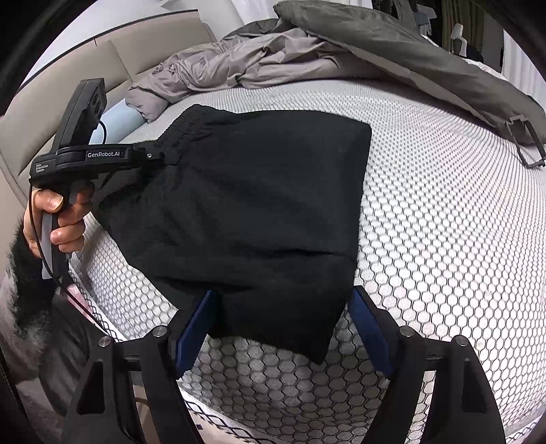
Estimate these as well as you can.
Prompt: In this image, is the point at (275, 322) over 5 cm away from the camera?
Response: yes

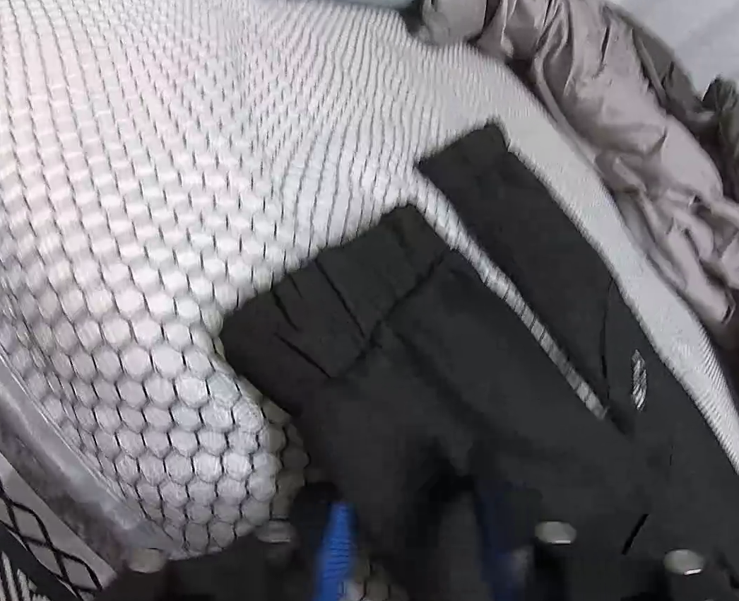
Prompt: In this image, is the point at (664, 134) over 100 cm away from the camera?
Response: no

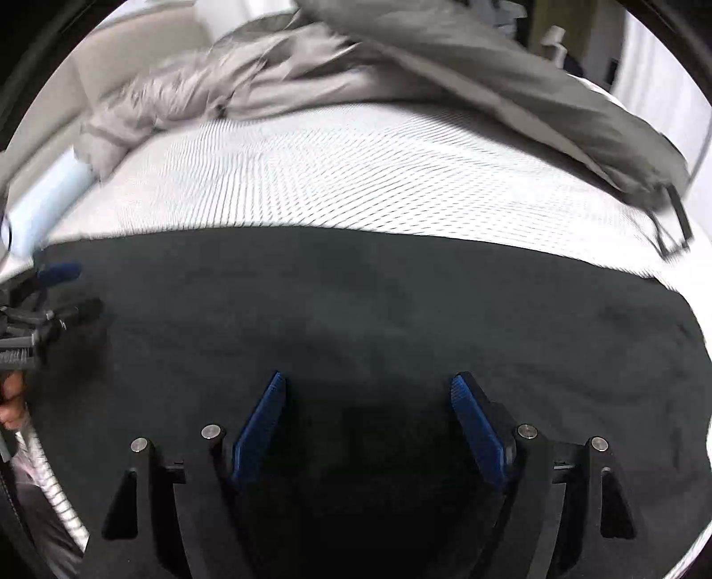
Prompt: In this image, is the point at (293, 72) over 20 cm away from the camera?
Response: yes

